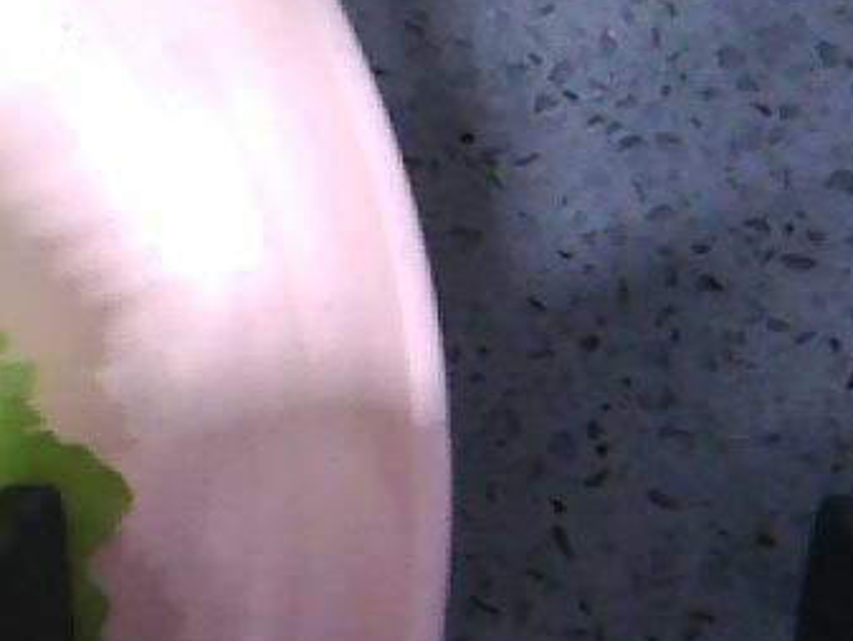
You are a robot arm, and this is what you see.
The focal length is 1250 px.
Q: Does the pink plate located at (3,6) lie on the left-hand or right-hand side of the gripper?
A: left
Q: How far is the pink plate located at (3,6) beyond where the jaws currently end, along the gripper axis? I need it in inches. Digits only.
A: 1.3
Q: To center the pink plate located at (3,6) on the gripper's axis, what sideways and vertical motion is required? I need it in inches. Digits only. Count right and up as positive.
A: (-1.8, 2.0)
